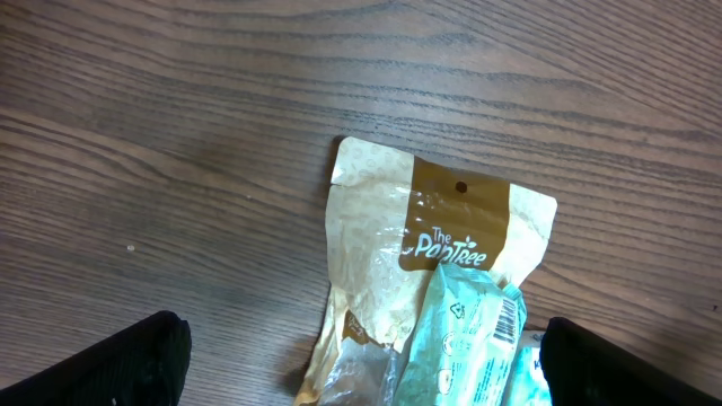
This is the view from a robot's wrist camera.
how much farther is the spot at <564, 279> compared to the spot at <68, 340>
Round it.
4 cm
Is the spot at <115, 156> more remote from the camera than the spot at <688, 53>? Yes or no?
no
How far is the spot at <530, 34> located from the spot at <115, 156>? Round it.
25 cm
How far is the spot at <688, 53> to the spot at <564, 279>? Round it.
17 cm
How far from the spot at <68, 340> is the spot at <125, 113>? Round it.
14 cm
